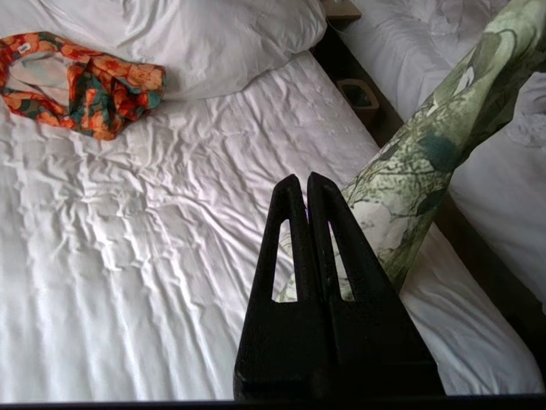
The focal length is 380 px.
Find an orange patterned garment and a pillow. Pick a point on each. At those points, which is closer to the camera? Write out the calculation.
Orange patterned garment: at (71, 86), depth ~ 88.6 cm
Pillow: at (221, 34), depth ~ 104.1 cm
Compare the depths: 88.6 < 104.1
Closer to the camera: orange patterned garment
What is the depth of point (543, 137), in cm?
130.5
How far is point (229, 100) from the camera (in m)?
1.136
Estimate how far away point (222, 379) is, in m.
0.663
